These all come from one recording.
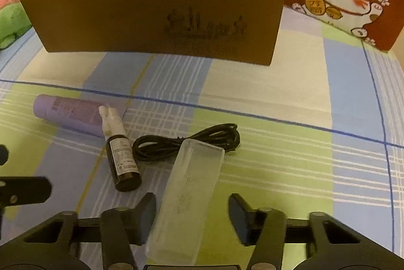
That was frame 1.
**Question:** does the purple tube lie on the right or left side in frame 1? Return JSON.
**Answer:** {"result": "left"}

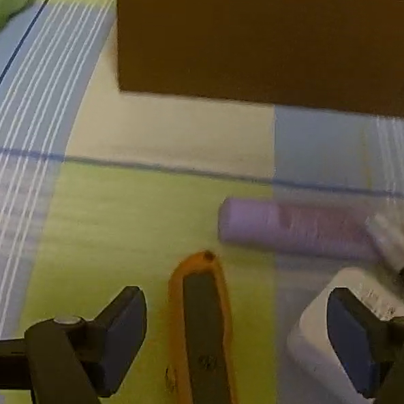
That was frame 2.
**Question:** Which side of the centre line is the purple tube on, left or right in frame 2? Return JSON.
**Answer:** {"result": "right"}

